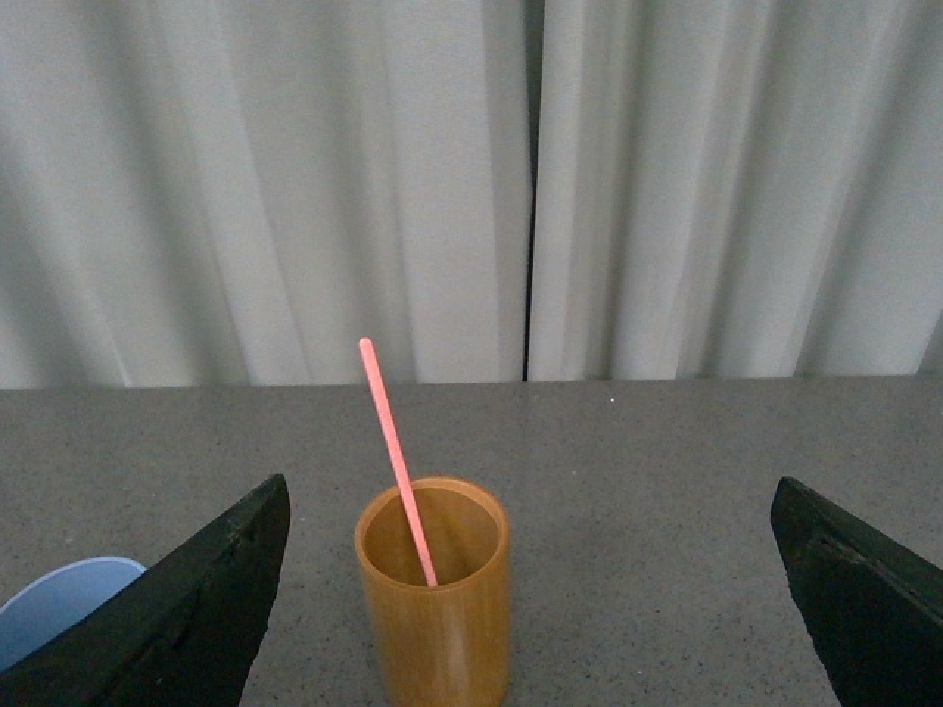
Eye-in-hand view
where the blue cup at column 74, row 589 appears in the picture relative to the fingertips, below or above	Below
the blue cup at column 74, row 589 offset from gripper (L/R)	Left: 221 mm
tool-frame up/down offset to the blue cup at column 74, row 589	Down: 192 mm
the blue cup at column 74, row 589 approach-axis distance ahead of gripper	131 mm
